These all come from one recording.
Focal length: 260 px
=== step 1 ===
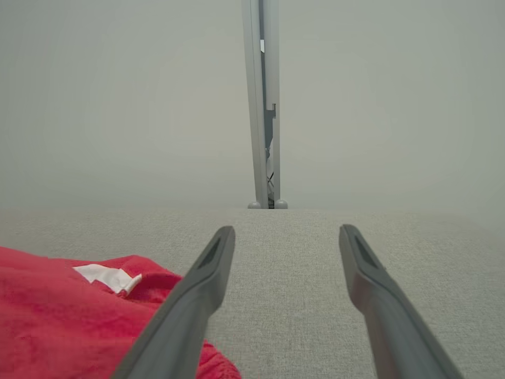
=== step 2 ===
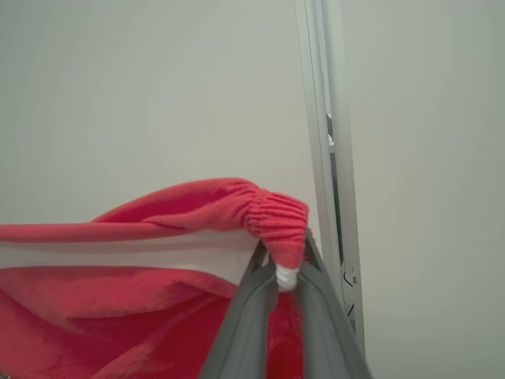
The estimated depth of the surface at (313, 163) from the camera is 51.3 cm.
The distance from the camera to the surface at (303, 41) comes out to 49.1 cm.
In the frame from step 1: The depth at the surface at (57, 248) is 35.1 cm.
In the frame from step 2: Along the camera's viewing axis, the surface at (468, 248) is 41.7 cm out.
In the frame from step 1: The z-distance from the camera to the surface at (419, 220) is 38.4 cm.
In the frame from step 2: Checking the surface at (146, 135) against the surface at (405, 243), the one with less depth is the surface at (405, 243).
